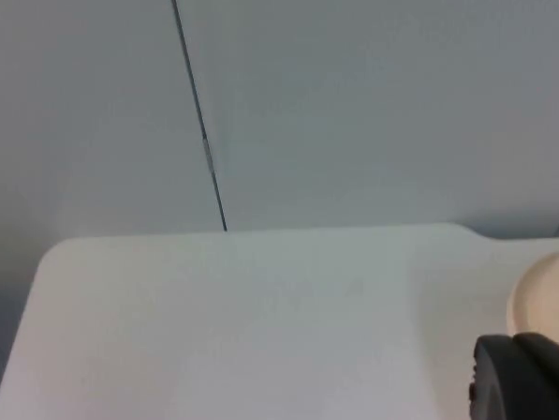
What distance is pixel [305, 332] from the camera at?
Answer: 23.4 in
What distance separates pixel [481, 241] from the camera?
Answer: 26.0 in
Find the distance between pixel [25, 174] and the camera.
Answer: 23.8 in
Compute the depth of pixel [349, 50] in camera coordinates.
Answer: 19.4 in
